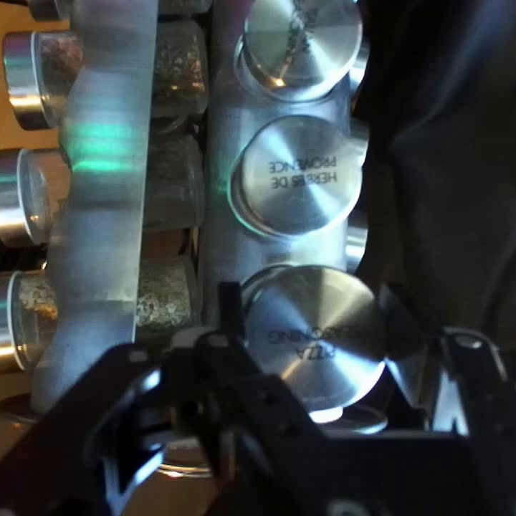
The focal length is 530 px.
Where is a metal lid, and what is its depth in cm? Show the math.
Location: (302, 33)
Edge pixels: (243, 50), (358, 50)
Size in pixels = 358 − 243 = 115 px
Actual size ≈ 4.0 cm
Distance = focal length × actual size / size in pixels = 530 × 4.0 / 115 = 18.4 cm
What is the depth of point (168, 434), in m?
0.119
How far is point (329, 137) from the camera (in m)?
0.175
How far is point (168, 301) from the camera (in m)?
0.192
